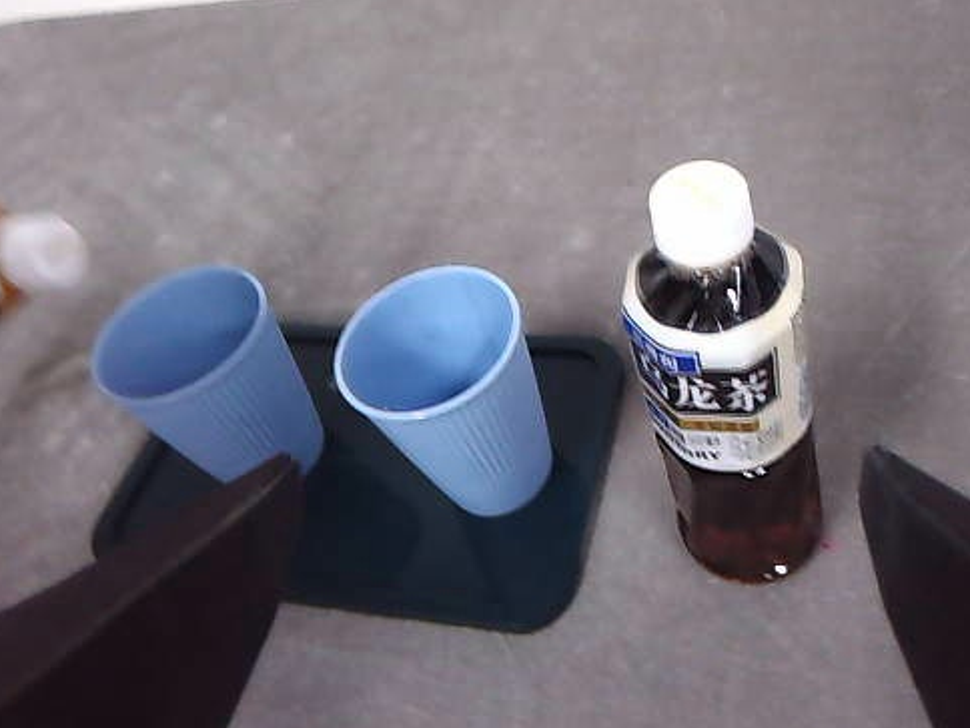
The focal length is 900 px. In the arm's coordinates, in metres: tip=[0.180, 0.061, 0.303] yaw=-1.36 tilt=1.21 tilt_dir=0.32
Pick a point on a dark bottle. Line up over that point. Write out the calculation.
Dark bottle: at (724, 376)
Spot straight below the gripper: below the image
Error right in the image ≈ 0.012 m
Error up in the image ≈ 0.115 m
Image right, in the arm's axes = (cos(yaw), sin(yaw)) = (cos(-1.36), sin(-1.36)) = (0.209, -0.978)
Image up, in the arm's axes = (-sin(yaw), cos(yaw)) = (0.978, 0.209)
Move = error right × image right + error up × image up = 0.012 × (0.209, -0.978) + 0.115 × (0.978, 0.209) = (0.115, 0.012) m
New position = tip + move = (0.180, 0.061) + (0.115, 0.012) = (0.295, 0.073) m
Length of the move = √(0.115² + 0.012²) = 0.116 m
Lined up already (within 0.02 m)? 0.116 ≥ 0.02, so no
